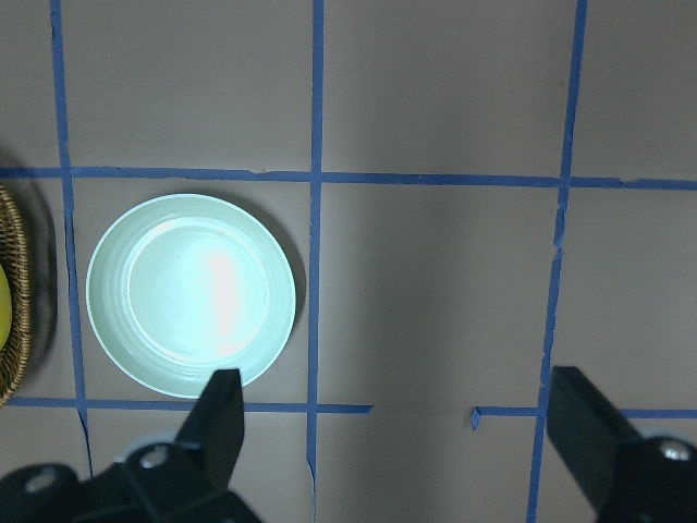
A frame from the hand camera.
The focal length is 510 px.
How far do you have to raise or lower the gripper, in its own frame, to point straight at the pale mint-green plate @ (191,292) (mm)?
down: 64 millimeters
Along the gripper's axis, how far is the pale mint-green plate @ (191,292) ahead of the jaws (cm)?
~33.3 centimeters
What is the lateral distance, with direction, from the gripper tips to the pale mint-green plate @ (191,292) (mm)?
left: 183 millimeters
